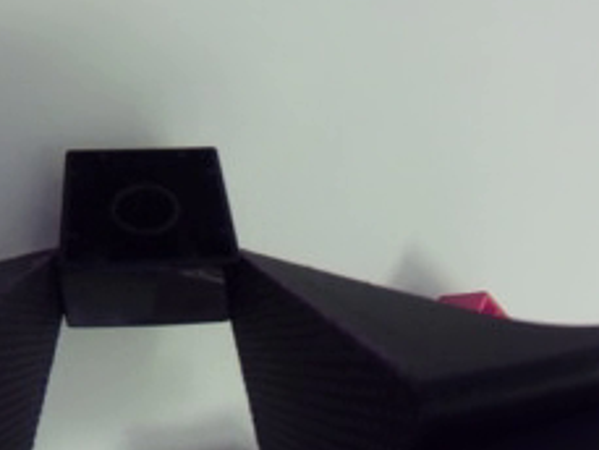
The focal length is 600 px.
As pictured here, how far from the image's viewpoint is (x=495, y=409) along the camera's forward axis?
0.139ft

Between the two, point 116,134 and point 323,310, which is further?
point 116,134

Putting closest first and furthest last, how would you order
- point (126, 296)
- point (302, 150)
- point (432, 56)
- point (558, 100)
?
point (126, 296), point (302, 150), point (432, 56), point (558, 100)

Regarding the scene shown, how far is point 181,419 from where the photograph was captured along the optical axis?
0.134 m

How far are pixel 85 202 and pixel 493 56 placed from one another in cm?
16.3

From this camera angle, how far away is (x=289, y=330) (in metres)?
0.076

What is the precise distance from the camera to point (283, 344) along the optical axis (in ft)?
0.256

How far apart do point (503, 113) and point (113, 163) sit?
5.82 inches

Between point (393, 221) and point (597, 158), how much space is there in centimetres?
12.6

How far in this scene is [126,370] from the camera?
0.129 metres

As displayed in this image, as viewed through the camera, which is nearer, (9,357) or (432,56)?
(9,357)

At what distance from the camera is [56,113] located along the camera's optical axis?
127 mm

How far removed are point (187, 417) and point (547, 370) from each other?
0.107 metres

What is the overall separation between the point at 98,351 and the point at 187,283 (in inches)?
1.33

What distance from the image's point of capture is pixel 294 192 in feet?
0.516

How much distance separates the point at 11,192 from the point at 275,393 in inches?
3.06

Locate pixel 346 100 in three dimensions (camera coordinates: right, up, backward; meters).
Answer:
(0.014, 0.035, -0.170)

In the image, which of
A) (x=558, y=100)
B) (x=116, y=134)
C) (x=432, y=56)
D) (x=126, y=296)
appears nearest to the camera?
(x=126, y=296)

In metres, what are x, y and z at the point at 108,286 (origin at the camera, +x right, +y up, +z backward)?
(-0.034, -0.012, -0.105)

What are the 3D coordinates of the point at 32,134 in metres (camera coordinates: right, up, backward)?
(-0.060, 0.019, -0.124)

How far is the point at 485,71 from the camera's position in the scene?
0.675ft

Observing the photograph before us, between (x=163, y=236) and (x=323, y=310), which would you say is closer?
(x=323, y=310)

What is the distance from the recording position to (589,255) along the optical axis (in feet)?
0.739
